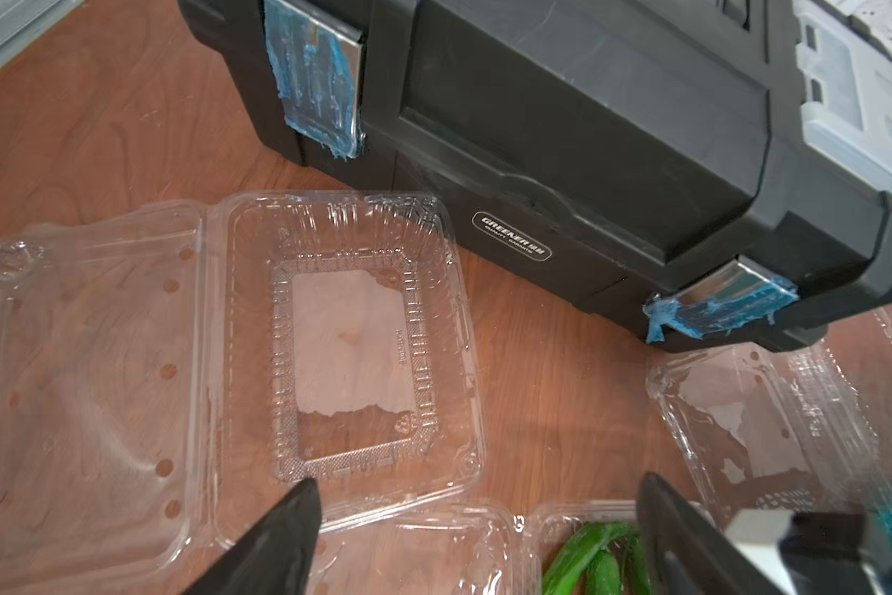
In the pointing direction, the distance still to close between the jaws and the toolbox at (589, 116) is 4 in.
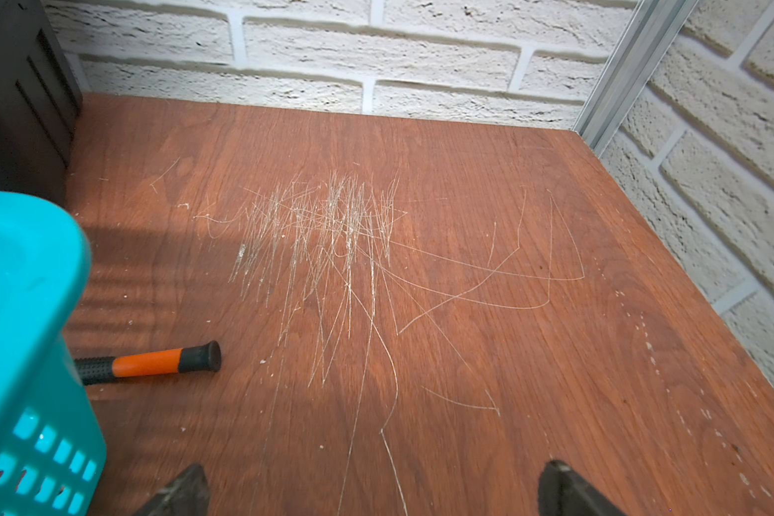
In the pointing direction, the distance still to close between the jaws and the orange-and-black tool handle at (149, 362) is 3 in.
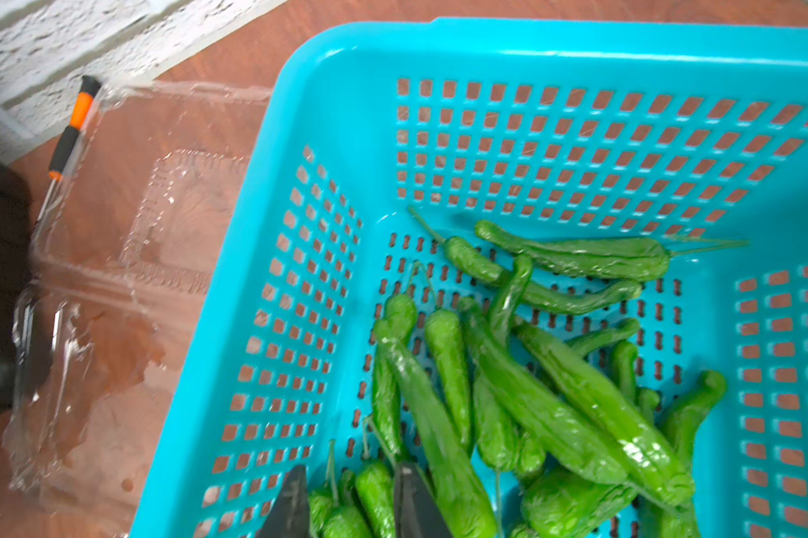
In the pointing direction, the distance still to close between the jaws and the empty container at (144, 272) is 7 in.
